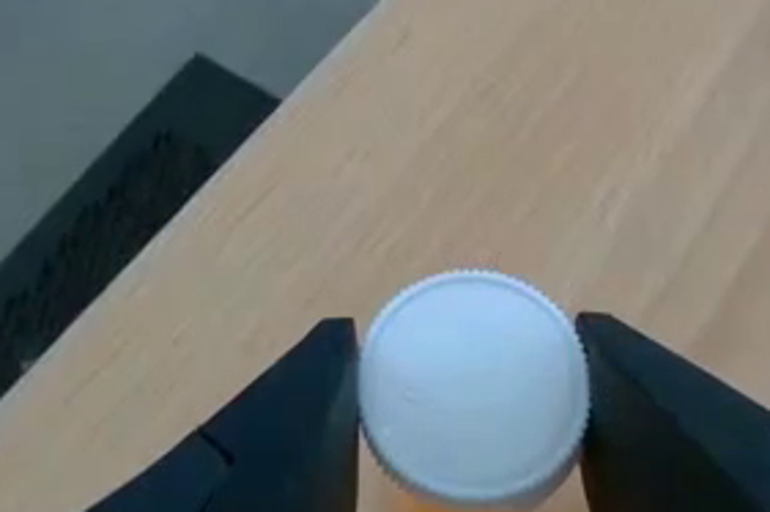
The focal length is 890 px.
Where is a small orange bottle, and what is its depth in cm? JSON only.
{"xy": [472, 395], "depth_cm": 9.7}
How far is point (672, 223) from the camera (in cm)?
16.6
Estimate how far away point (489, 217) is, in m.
0.169
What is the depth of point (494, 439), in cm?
9.4
